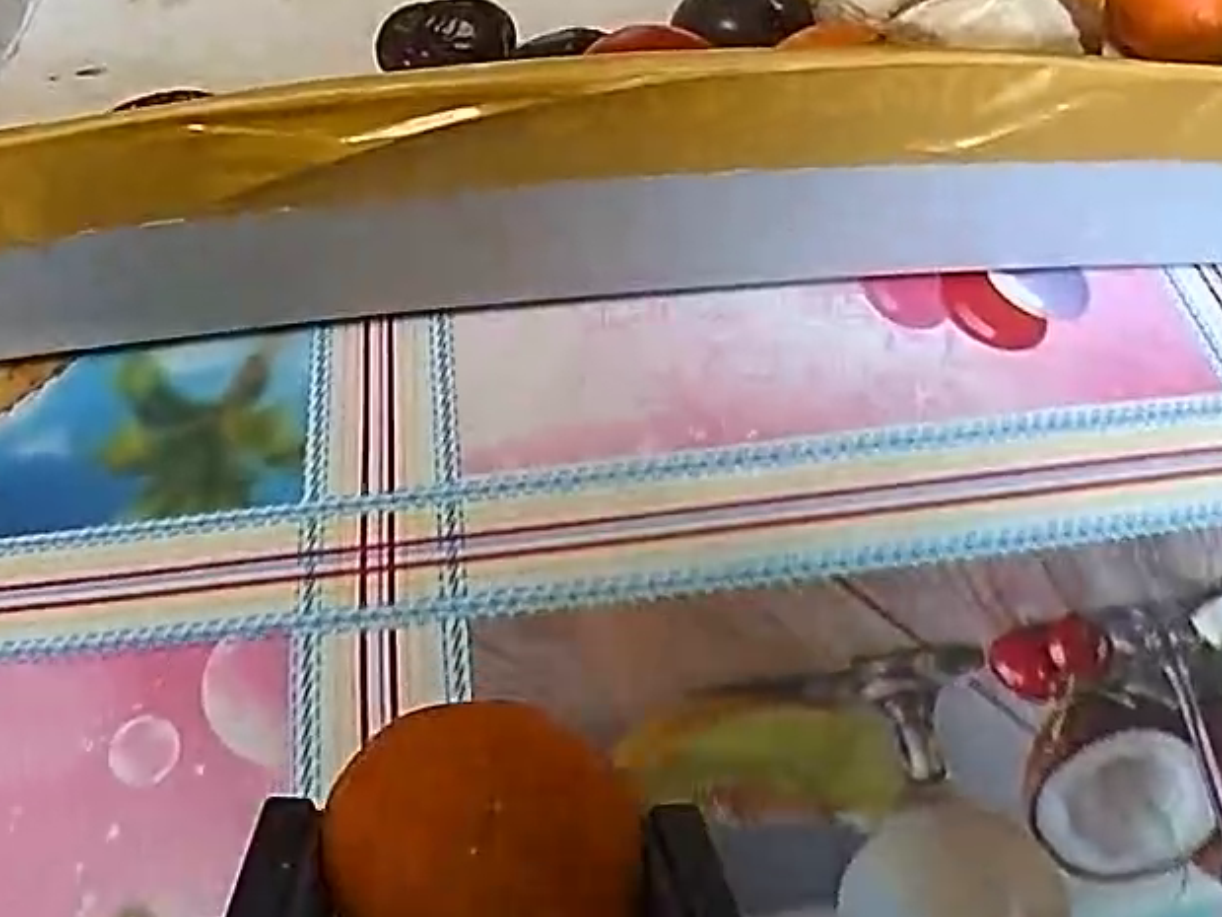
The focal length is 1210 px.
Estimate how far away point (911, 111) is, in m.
0.152
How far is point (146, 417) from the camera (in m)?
0.186
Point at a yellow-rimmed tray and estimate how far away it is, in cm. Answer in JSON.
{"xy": [537, 176], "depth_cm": 16.2}
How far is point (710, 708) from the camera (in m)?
0.144
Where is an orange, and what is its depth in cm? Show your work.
Pixel: (481, 835)
Edges: (324, 856), (639, 856)
Span in the image = 639 - 324 = 315 px
Physical span ≈ 3.1 cm
Depth = focal length · physical span / span in the image = 1210 · 3.1 / 315 = 11.9 cm
